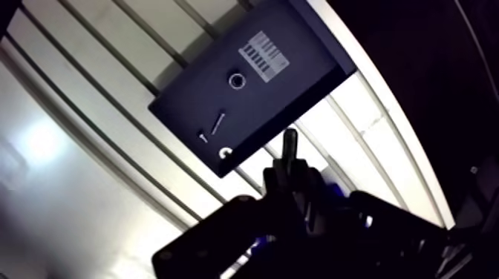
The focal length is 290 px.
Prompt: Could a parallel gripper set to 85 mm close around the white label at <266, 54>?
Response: yes

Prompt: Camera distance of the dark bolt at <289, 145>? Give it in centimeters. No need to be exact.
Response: 17 cm

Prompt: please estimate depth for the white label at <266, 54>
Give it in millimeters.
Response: 309 mm

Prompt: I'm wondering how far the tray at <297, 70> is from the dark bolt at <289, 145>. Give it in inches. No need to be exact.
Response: 7 in

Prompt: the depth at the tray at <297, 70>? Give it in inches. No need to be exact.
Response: 12 in

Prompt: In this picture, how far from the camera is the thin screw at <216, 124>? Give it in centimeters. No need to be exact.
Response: 34 cm

